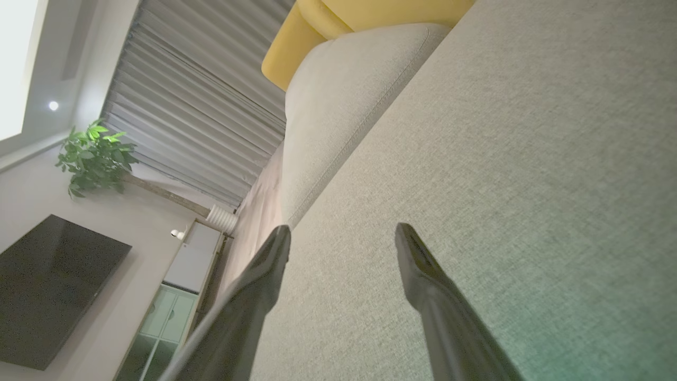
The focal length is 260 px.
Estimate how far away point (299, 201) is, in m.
0.607
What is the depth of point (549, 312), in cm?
10.8
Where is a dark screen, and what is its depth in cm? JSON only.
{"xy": [48, 286], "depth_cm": 185.1}
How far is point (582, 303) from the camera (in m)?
0.101
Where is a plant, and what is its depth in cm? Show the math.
Pixel: (95, 159)
Opposite edges: (84, 131), (110, 189)
Size in pixels = √((110 − 84)² + (189 − 131)²) = 64 px
Real size ≈ 65.8 cm
Depth = focal length × real size / size in pixels = 260 × 65.8 / 64 = 267.3 cm
